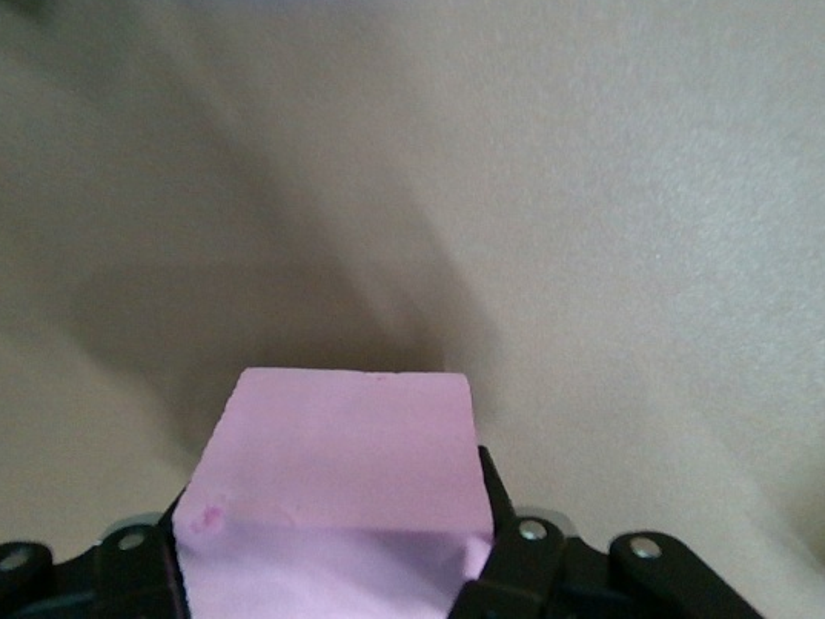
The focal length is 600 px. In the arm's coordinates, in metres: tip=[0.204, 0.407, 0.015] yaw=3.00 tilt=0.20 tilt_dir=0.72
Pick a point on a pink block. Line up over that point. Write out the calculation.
Pink block: at (341, 450)
Spot straight below the gripper: (349, 469)
Gap right in the picture ~ 0.003 m
Gap up in the picture ~ 0.021 m
Picture right, in the arm's axes = (cos(yaw), sin(yaw)) = (cos(3.00), sin(3.00)) = (-0.990, 0.141)
Picture up, in the arm's axes = (-sin(yaw), cos(yaw)) = (-0.141, -0.990)
Move = gap right * picture right + gap up * picture up = 0.003 * (-0.990, 0.141) + 0.021 * (-0.141, -0.990) = (-0.006, -0.020) m
Target = tip + move = (0.204, 0.407) + (-0.006, -0.020) = (0.198, 0.387) m
Distance to move = sqrt((-0.006)**2 + (-0.020)**2) = 0.021 m
Lined up to begin with (within 0.02 m)? 0.021 >= 0.02, so no
